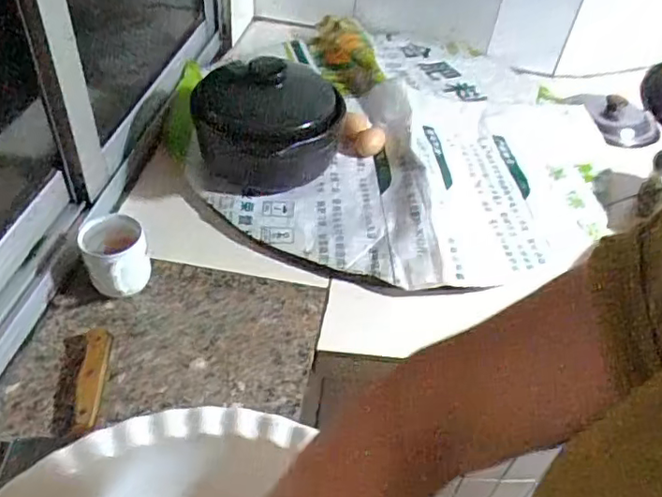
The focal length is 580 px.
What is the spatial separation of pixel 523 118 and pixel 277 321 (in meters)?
0.72

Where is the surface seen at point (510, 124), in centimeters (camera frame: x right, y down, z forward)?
(34.7, -23.9, 111.7)

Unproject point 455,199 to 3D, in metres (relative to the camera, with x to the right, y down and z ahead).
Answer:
(0.191, -0.075, 0.887)

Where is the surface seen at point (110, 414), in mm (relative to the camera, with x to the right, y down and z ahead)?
(-231, 173, 602)

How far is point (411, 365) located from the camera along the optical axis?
68.6 centimetres

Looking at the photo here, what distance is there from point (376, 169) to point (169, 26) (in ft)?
2.19

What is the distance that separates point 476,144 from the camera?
1.02m

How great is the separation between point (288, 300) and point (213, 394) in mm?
158

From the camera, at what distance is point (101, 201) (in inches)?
32.73

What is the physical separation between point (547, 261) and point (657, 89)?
2.231 feet

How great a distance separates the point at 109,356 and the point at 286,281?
0.775ft

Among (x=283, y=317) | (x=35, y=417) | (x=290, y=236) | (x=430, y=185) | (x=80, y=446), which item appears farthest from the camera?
(x=430, y=185)

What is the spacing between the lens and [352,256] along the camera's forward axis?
77.8cm

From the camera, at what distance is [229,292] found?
73.6 cm

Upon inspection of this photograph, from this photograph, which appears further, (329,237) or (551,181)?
(551,181)

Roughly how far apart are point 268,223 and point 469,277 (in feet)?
0.93

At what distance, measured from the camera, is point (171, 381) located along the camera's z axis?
63.3cm

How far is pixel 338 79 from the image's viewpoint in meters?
1.20

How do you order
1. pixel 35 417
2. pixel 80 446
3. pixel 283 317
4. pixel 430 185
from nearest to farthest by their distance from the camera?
pixel 80 446
pixel 35 417
pixel 283 317
pixel 430 185

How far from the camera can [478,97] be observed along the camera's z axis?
1.18m

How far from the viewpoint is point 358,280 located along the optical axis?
29.84 inches

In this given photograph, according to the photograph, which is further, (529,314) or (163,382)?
(529,314)
